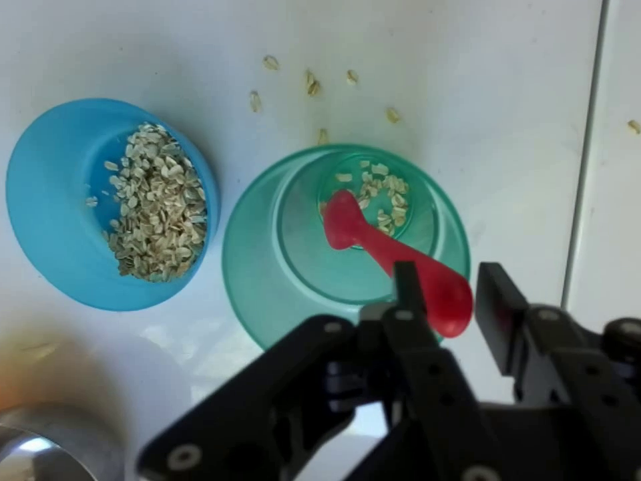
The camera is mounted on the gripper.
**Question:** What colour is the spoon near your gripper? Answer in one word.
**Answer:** Red

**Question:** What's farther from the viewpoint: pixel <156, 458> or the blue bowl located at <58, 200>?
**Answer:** The blue bowl located at <58, 200>.

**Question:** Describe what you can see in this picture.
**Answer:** A red spoon is at the black gripper over a green container with a few oat-like flakes in it, beside a blue container with more flakes, on a white surface with some flakes scattered on it and part of a shiny metallic object at the lower left.

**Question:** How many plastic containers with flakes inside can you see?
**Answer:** Two containers

